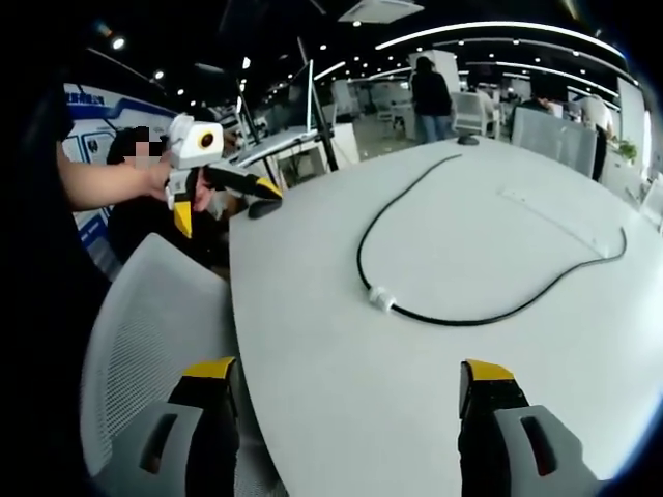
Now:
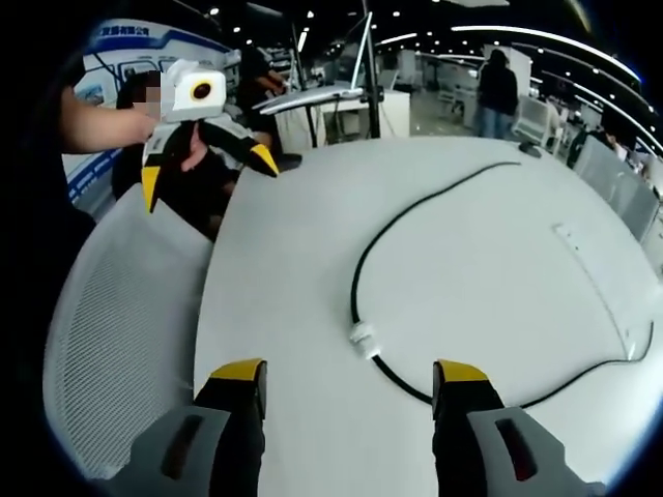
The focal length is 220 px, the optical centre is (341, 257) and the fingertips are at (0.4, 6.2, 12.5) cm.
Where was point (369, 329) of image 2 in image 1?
[380, 289]
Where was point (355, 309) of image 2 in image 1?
[365, 280]
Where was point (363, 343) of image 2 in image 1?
[380, 300]
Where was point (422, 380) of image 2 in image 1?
[433, 311]
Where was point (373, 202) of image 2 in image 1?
[352, 215]
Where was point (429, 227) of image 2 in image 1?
[401, 219]
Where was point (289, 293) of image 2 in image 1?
[309, 287]
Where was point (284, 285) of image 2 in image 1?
[303, 283]
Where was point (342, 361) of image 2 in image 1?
[367, 317]
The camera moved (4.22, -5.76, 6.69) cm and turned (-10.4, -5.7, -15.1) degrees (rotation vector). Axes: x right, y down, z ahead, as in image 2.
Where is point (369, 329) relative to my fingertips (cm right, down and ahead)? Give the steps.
In image 1: (380, 289)
Lens distortion: small
Without the rotation = (380, 289) rotated by (10.4, 5.7, 15.1) degrees = (398, 262)
Disparity in y = 262 − 329 = -67 px
Pixels from centre = 262 − 257 = 5 px
Depth = (focal length × move down − pixels from centre × move ahead) ÷ disparity = (220 × (-5.76) − 5 × 6.69) ÷ (-67) = (-1267.2 − 33.45) ÷ (-67) = -1300.65 ÷ (-67) = 19.4 cm
Right of the camera ≈ 2.6 cm
Down from the camera ≈ 6.7 cm
From the fingertips = (right, down, depth) − fingertips = (2.6, 6.7, 19.4) − (0.4, 6.2, 12.5) = (2.2, 0.5, 6.9) cm
Between the fingers? no
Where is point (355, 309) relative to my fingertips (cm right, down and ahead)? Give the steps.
In image 1: (365, 280)
Lens distortion: small
Without the rotation = (365, 280) rotated by (10.4, 5.7, 15.1) degrees = (385, 249)
Disparity in y = 249 − 309 = -60 px
Pixels from centre = 249 − 257 = -8 px
Depth = (focal length × move down − pixels from centre × move ahead) ÷ disparity = (220 × (-5.76) − (-8) × 6.69) ÷ (-60) = (-1267.2 − (-53.52)) ÷ (-60) = -1213.68 ÷ (-60) = 20.2 cm
Right of the camera = (x − centre x) × depth ÷ focal length = (355 − 341) × 20.2 ÷ 220 = 1.3 cm
Down from the camera = (y − centre y) × depth ÷ focal length = (309 − 257) × 20.2 ÷ 220 = 4.8 cm
From the fingertips = (right, down, depth) − fingertips = (1.3, 4.8, 20.2) − (0.4, 6.2, 12.5) = (0.9, -1.4, 7.7) cm
Between the fingers? no
